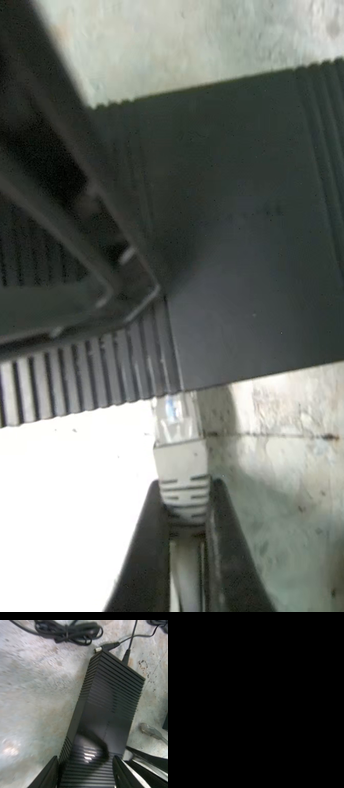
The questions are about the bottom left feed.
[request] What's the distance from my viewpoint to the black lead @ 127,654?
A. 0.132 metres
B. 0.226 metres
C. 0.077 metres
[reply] A
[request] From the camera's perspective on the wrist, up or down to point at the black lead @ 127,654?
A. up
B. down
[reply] A
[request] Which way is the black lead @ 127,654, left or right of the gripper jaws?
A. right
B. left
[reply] A
